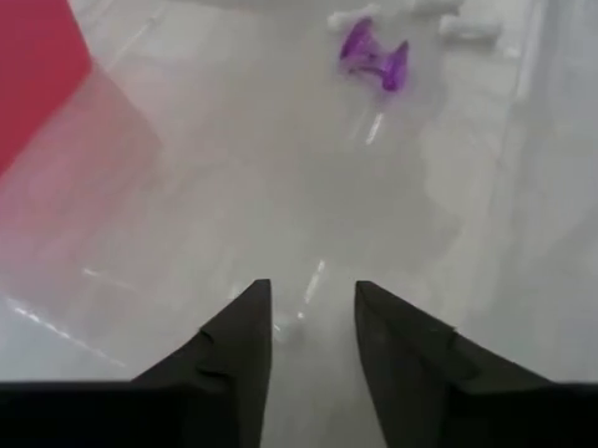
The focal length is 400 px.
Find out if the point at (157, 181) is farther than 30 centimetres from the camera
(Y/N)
N
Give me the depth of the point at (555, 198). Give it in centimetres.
13.4
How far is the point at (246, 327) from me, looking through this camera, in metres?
0.075
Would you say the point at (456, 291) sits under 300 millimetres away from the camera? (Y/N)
Y
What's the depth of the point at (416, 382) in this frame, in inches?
2.8
